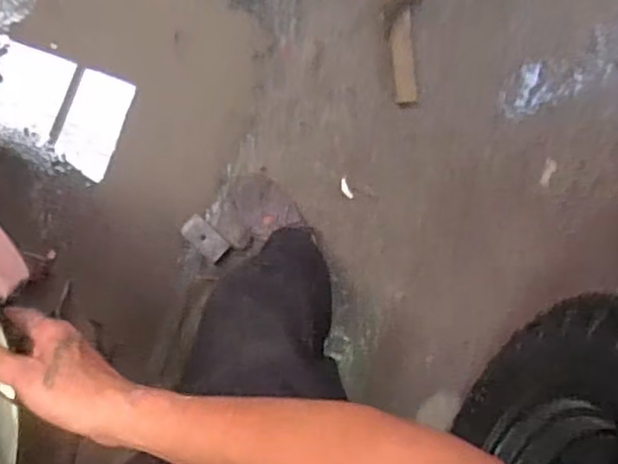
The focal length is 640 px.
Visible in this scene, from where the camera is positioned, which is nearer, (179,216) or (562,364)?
(562,364)

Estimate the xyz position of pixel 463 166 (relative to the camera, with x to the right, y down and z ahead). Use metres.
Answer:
(0.309, -0.131, 1.306)

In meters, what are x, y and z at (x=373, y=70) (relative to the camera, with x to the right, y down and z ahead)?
(0.128, -0.323, 1.292)

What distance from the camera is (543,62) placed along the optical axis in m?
1.32

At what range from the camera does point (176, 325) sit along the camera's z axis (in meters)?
1.22

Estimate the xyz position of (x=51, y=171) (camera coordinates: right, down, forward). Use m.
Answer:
(-0.491, -0.115, 1.195)

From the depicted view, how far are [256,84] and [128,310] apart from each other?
506mm

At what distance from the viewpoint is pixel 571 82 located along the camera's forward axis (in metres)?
1.33

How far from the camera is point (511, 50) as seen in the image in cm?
132.2

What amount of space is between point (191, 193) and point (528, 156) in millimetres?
685

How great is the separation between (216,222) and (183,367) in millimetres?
284

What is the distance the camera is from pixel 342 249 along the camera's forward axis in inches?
50.30

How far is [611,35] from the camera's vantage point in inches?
53.61

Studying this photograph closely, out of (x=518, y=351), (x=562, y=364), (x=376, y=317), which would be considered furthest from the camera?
(x=376, y=317)

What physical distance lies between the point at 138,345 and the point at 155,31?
610 millimetres

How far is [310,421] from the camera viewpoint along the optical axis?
0.37 m

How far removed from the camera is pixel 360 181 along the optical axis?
128.9cm

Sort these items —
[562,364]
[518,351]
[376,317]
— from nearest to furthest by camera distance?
[562,364] → [518,351] → [376,317]

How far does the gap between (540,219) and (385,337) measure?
1.319 feet

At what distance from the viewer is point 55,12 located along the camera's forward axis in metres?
1.21

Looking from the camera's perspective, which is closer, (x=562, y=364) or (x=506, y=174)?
(x=562, y=364)

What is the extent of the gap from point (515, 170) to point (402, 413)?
53.7 centimetres
